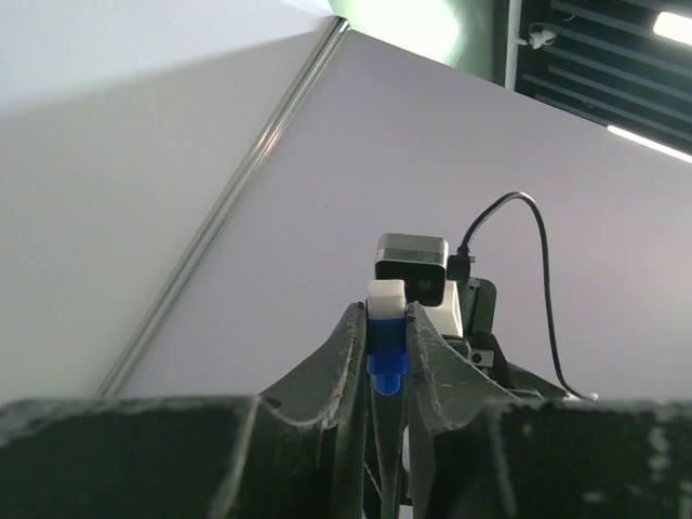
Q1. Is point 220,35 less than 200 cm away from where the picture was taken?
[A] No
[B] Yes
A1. [B]

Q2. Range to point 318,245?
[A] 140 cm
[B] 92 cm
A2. [B]

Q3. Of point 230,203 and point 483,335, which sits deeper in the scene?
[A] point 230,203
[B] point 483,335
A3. [A]

